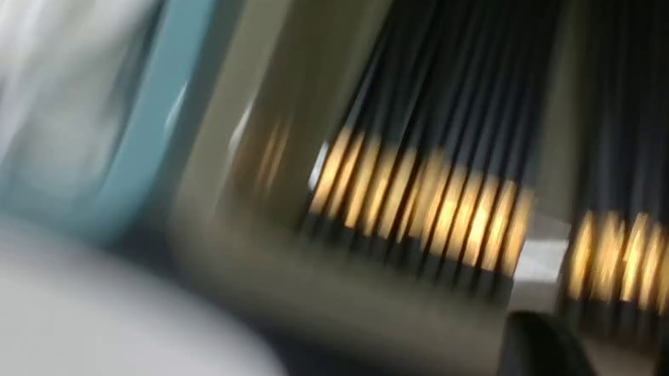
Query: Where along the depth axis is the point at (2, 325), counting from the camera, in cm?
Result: 30.9 cm.
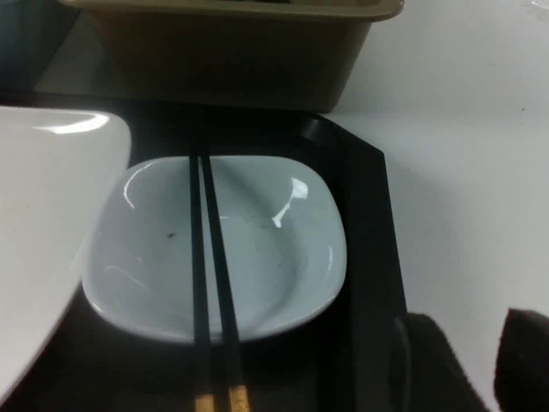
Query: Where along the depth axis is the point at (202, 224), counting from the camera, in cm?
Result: 28.8 cm.
